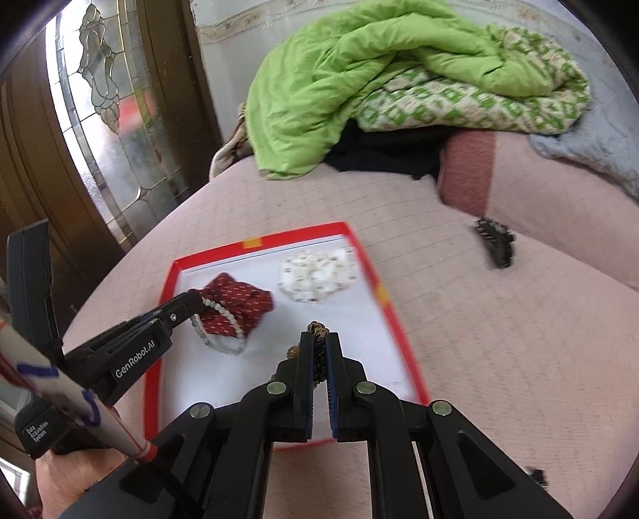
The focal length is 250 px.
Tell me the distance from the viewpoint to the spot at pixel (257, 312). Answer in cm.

24.9 cm.

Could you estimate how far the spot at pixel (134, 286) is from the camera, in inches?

13.4 in.

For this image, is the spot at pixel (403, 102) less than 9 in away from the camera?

No.

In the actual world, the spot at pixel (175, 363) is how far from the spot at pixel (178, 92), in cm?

93.4 cm.

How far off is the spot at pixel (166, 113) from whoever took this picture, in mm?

621 mm.

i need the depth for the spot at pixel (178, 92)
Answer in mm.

612 mm.

